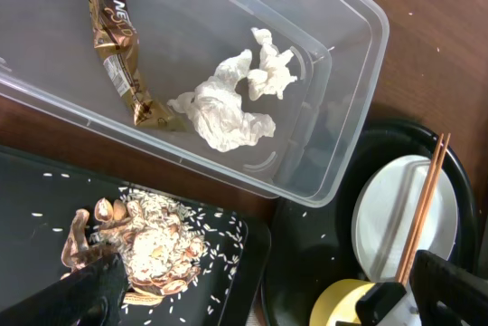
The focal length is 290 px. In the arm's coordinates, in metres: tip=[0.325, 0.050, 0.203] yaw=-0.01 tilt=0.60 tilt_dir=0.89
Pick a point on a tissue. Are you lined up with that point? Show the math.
Tissue: at (230, 128)
Where the gripper would land if lowered vertically: (185, 198)
Offset right in the image: about 0.033 m
Offset up in the image: about 0.066 m
Image right, in the arm's axes = (cos(yaw), sin(yaw)) = (cos(-0.01), sin(-0.01)) = (1.000, -0.010)
Image up, in the arm's axes = (-sin(yaw), cos(yaw)) = (0.010, 1.000)
Move = offset right * image right + offset up * image up = 0.033 * (1.000, -0.010) + 0.066 * (0.010, 1.000) = (0.034, 0.066) m
New position = tip + move = (0.325, 0.050) + (0.034, 0.066) = (0.359, 0.116) m
Distance to move = sqrt(0.034^2 + 0.066^2) = 0.074 m
Lined up (within 0.02 m)? 0.074 >= 0.02, so no
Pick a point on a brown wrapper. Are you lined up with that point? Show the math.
Brown wrapper: at (117, 45)
Where the gripper would land if lowered vertically: (185, 198)
Offset right in the image: about -0.060 m
Offset up in the image: about 0.128 m
Image right, in the arm's axes = (cos(yaw), sin(yaw)) = (cos(-0.01), sin(-0.01)) = (1.000, -0.010)
Image up, in the arm's axes = (-sin(yaw), cos(yaw)) = (0.010, 1.000)
Move = offset right * image right + offset up * image up = -0.060 * (1.000, -0.010) + 0.128 * (0.010, 1.000) = (-0.059, 0.129) m
New position = tip + move = (0.325, 0.050) + (-0.059, 0.129) = (0.266, 0.179) m
Distance to move = sqrt((-0.059)^2 + 0.129^2) = 0.142 m
Lined up (within 0.02 m)? 0.142 >= 0.02, so no
